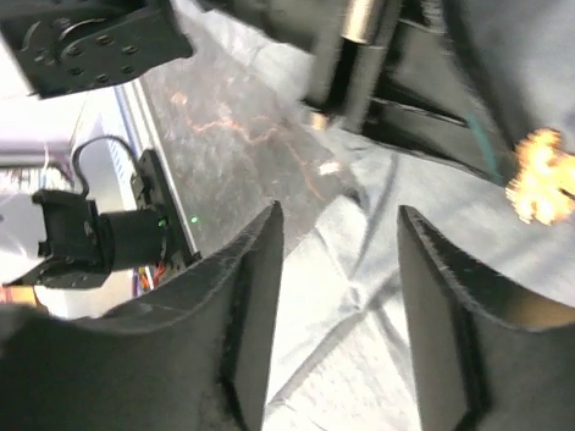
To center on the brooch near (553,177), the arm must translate right.
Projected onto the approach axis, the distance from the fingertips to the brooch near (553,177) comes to 5.3 cm.
